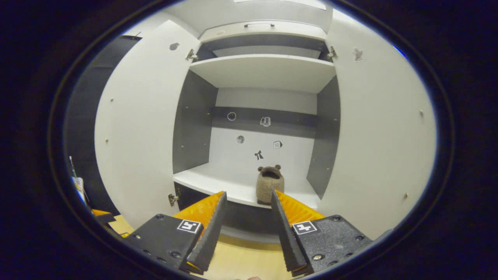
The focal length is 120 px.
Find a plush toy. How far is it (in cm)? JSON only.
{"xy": [270, 178], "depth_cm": 27.1}
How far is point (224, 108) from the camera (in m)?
0.577
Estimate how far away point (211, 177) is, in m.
0.420
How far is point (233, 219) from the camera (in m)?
0.401
